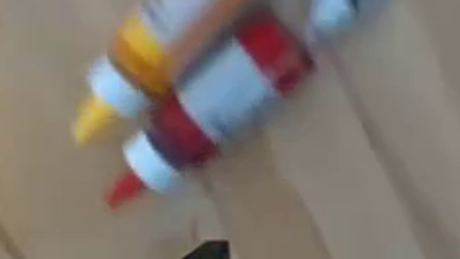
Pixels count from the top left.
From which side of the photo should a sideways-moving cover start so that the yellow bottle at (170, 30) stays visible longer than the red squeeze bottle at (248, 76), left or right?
right
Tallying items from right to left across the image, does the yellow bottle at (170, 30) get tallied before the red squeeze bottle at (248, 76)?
no
